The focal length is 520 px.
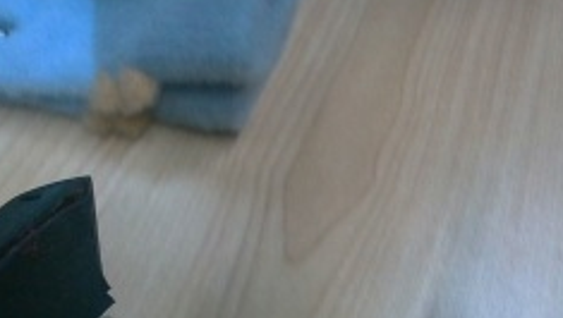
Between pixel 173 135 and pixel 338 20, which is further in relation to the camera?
pixel 338 20

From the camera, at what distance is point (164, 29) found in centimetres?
13.6

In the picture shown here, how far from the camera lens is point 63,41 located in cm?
14.7

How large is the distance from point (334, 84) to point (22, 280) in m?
0.115

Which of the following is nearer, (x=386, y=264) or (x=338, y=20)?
(x=386, y=264)

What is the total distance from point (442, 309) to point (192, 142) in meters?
0.081

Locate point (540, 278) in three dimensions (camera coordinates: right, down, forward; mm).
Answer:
(65, 30, 128)

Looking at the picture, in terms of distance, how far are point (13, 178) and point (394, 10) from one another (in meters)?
0.133

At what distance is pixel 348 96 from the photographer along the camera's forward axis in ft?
0.530

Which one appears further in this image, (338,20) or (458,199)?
(338,20)

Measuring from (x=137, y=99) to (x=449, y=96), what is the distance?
9.3 centimetres

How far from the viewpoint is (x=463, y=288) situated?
0.126m

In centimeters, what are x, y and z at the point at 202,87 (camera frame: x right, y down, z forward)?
(-2.1, -1.9, 14.0)

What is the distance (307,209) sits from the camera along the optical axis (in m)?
0.138

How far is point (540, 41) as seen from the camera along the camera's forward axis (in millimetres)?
178

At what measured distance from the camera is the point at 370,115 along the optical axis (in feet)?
0.515

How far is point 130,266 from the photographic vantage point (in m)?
0.127

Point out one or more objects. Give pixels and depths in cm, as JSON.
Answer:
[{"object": "blue gloves", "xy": [106, 5], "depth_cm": 14.9}]
